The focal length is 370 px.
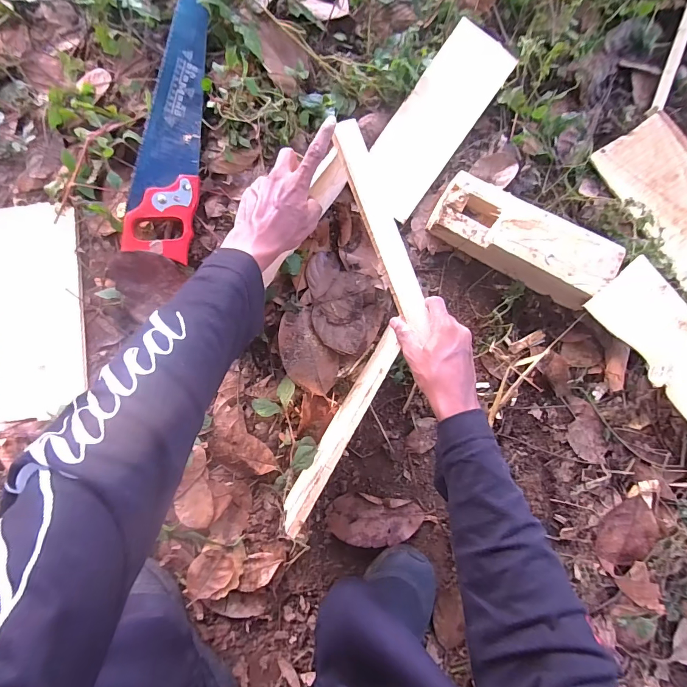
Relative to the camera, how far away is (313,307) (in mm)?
568

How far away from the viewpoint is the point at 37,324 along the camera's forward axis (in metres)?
0.535

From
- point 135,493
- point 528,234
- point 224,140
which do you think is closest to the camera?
point 135,493

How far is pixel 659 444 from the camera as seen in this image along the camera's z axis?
0.563 meters

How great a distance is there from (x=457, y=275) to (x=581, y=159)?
256 mm

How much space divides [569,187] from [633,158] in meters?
0.111

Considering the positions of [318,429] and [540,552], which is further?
[318,429]

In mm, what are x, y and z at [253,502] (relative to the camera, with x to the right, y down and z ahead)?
(-134, 235, 549)

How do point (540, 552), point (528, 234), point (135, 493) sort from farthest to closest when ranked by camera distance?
point (528, 234) → point (540, 552) → point (135, 493)

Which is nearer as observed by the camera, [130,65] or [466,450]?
[466,450]

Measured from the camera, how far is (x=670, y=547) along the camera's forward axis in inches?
20.98

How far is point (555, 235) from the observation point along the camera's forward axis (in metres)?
0.521

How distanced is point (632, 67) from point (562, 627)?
0.830 m

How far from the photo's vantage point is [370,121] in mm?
573

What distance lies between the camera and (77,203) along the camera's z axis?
1.661ft

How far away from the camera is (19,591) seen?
0.577ft

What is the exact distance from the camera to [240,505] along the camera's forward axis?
544mm

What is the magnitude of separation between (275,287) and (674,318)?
574 millimetres

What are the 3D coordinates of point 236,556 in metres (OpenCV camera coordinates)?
(-0.151, 0.299, 0.521)

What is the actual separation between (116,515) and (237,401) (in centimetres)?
33.6

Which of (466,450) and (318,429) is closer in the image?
(466,450)

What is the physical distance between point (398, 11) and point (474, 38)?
0.133m

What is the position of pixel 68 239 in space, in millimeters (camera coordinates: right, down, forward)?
(-408, -155, 551)
